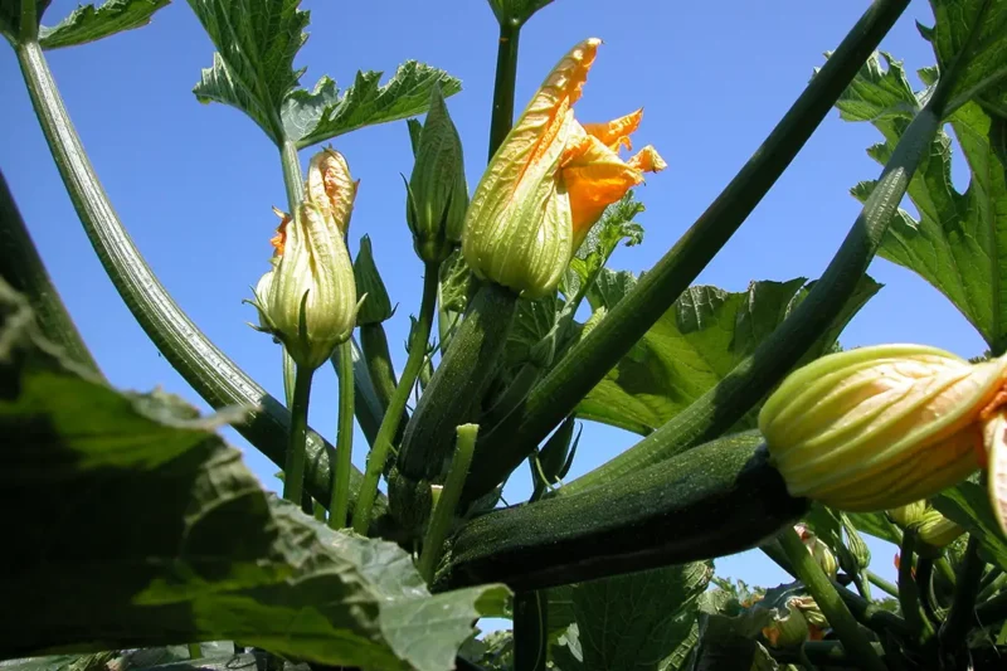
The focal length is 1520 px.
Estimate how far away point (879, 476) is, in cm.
59.7
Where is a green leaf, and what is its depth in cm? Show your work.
Position in the image: (695, 348)
Edges: (577, 411), (869, 277)
Apparent size = √((869 − 577)² + (411 − 277)²) = 321 px
Actual size ≈ 19.4 cm
Depth = focal length × actual size / apparent size = 1520 × 19.4 / 321 = 91.9 cm
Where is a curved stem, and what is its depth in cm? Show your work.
Position in the image: (152, 296)
Edges: (16, 50), (322, 500)
Apparent size = √((322 − 16)² + (500 − 50)²) = 544 px
Actual size ≈ 27.2 cm
Depth = focal length × actual size / apparent size = 1520 × 27.2 / 544 = 76.0 cm
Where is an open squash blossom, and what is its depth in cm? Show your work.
Position in the image: (550, 184)
Edges: (497, 282), (601, 40)
Apparent size = √((601 − 497)² + (282 − 40)²) = 263 px
Actual size ≈ 12.7 cm
Depth = focal length × actual size / apparent size = 1520 × 12.7 / 263 = 73.4 cm
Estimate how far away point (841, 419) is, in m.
0.602
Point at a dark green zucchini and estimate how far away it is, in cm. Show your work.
Position in the image: (631, 523)
Edges: (439, 570), (784, 485)
Apparent size = √((784 − 439)² + (570 − 485)²) = 355 px
Actual size ≈ 15.5 cm
Depth = focal length × actual size / apparent size = 1520 × 15.5 / 355 = 66.4 cm
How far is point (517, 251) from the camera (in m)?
0.720
